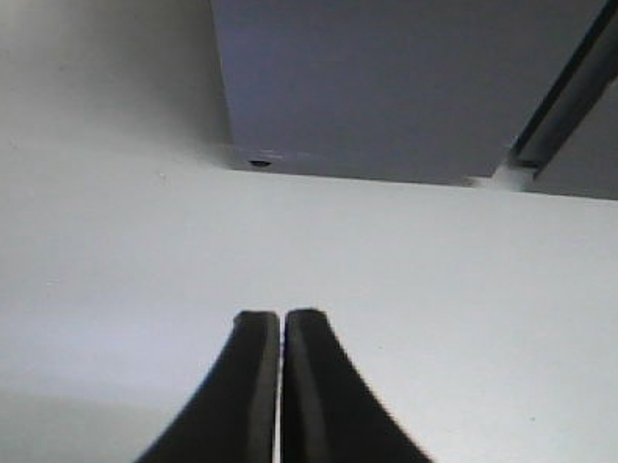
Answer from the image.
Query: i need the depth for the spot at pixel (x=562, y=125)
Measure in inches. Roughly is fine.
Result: 36 inches
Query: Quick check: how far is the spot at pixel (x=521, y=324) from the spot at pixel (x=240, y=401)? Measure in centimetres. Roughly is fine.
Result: 97 centimetres
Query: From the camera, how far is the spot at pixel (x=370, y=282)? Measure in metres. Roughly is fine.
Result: 1.03 metres
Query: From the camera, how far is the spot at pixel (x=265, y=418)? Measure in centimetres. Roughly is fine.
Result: 9 centimetres
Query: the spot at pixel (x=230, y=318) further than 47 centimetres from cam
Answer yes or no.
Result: Yes
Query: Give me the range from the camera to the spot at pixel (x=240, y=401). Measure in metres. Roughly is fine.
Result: 0.09 metres
